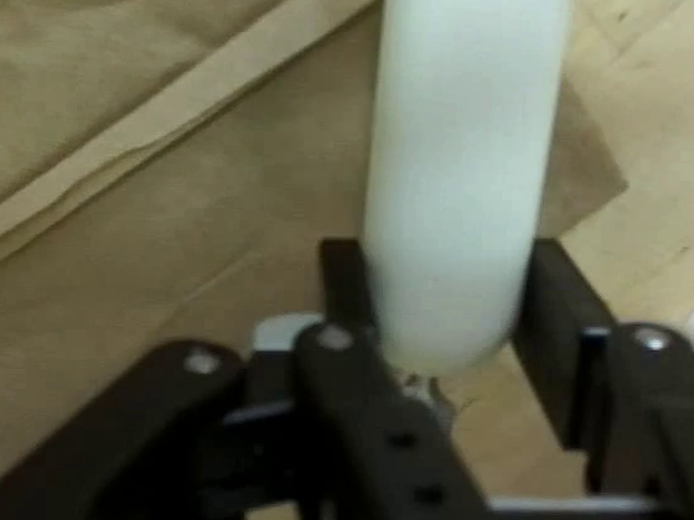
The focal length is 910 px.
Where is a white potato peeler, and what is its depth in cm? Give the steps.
Pixel: (481, 40)
Edges: (379, 46), (560, 74)
Span in the image = √((560 - 379)² + (74 - 46)²) = 183 px
Real span ≈ 2.9 cm
Depth = focal length · real span / span in the image = 910 · 2.9 / 183 = 14.4 cm
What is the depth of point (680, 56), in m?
0.20
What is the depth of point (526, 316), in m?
0.16
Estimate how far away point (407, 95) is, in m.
0.15
